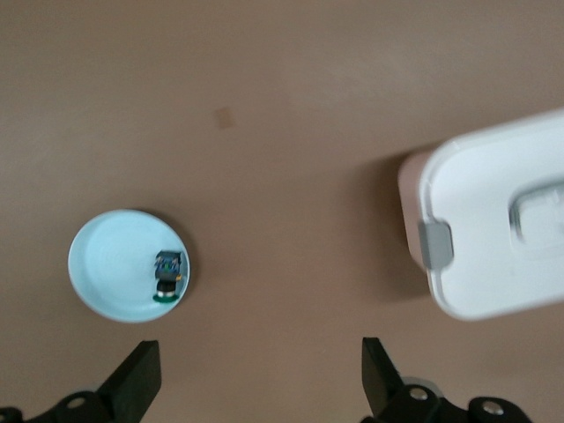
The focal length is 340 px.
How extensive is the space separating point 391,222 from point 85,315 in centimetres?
53.5

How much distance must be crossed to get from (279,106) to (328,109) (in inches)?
2.92

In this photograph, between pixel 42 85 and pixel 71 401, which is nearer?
pixel 71 401

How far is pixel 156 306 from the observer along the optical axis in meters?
0.561

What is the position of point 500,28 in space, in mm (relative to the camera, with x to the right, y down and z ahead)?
(326, -283, 512)

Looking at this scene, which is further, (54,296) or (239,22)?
(54,296)

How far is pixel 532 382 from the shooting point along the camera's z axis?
0.656 meters

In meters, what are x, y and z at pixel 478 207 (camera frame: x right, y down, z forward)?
(0.234, -0.010, 0.411)

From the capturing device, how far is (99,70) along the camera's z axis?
0.487 m

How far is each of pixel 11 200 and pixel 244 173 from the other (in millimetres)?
358

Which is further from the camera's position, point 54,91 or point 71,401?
point 54,91

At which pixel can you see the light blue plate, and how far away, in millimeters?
(110,260), 546 millimeters

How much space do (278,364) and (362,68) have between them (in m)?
0.515

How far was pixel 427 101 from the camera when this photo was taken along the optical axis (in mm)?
528

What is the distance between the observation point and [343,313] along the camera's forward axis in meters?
0.597

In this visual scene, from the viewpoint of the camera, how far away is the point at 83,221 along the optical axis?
1.747 ft

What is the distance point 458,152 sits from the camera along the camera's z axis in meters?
0.392

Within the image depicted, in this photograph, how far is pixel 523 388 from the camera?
657 millimetres
